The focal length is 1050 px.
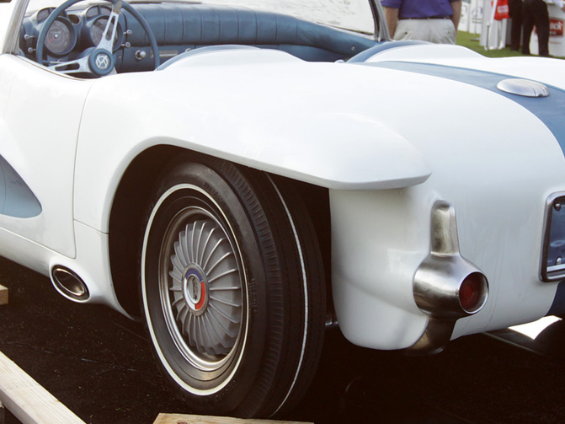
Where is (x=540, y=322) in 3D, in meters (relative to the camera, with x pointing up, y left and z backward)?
(-0.43, -1.00, -4.10)

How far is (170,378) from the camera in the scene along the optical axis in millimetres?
3173

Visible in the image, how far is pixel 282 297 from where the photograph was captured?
2.73 metres

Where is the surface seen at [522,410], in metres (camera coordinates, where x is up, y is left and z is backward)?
(-0.60, -0.72, -3.20)

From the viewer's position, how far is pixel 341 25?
423 centimetres

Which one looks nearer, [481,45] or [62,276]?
[62,276]

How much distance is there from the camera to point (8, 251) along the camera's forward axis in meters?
3.76

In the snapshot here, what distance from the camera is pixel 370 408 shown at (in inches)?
126

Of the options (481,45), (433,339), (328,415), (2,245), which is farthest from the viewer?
(481,45)

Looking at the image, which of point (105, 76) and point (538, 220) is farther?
point (105, 76)

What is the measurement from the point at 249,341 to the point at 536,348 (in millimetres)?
1364

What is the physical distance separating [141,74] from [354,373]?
1198mm

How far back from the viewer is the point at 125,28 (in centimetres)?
371

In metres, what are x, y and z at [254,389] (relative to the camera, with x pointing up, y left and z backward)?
(-0.48, 0.07, -2.91)

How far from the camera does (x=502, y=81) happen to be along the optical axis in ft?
10.3

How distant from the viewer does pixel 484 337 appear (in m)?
3.87

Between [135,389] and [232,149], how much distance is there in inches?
41.3

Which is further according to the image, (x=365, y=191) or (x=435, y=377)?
(x=435, y=377)

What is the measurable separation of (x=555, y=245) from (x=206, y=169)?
956 mm

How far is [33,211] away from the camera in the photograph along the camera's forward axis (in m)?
3.52

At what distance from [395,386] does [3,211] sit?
1.47 meters

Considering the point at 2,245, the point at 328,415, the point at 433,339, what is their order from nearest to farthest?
the point at 433,339
the point at 328,415
the point at 2,245

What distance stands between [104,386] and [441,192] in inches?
53.6
